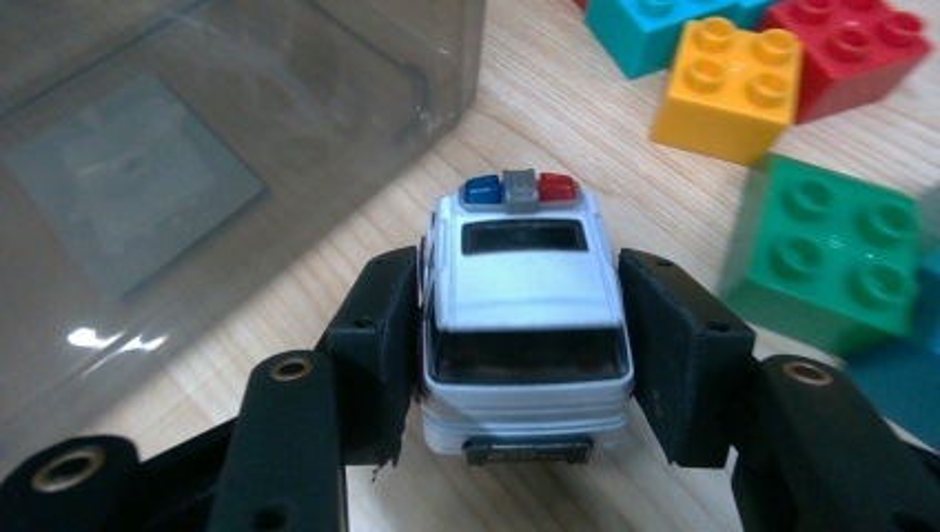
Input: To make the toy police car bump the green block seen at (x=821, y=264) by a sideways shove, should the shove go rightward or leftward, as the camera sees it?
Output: rightward
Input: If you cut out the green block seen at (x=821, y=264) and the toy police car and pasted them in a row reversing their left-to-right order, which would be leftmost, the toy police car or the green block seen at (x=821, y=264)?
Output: the green block
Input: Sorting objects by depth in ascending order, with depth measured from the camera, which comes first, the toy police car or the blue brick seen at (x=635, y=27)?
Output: the toy police car
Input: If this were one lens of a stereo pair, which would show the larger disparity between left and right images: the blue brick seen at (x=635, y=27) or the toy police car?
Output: the toy police car
